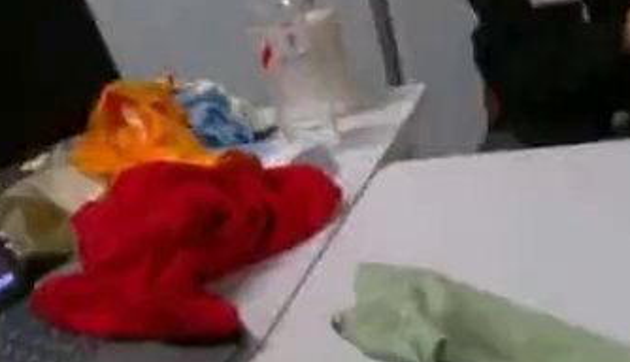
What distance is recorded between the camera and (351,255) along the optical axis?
0.498 meters

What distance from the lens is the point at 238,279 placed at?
1.685 ft

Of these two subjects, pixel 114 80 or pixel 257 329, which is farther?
pixel 114 80

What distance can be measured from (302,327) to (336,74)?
49.0 cm

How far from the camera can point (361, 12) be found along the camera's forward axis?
1.912m

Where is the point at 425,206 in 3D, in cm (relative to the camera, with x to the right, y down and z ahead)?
(9.8, 2.3, 54.4)

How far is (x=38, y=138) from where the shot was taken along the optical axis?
0.716m

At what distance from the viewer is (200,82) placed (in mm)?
904

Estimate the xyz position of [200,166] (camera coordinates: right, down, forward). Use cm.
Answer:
(-9.5, -1.1, 54.8)

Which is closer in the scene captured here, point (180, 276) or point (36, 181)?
point (180, 276)

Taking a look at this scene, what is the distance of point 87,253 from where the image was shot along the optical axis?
0.497 meters

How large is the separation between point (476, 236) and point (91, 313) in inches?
11.37

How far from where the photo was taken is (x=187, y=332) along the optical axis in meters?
0.416

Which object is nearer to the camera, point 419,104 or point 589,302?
point 589,302

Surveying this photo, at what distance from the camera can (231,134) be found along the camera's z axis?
2.573 ft

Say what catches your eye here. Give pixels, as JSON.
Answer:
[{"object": "green cloth", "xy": [474, 329]}]

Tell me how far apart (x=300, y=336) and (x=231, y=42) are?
1805mm

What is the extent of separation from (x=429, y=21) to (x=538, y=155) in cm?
135.0
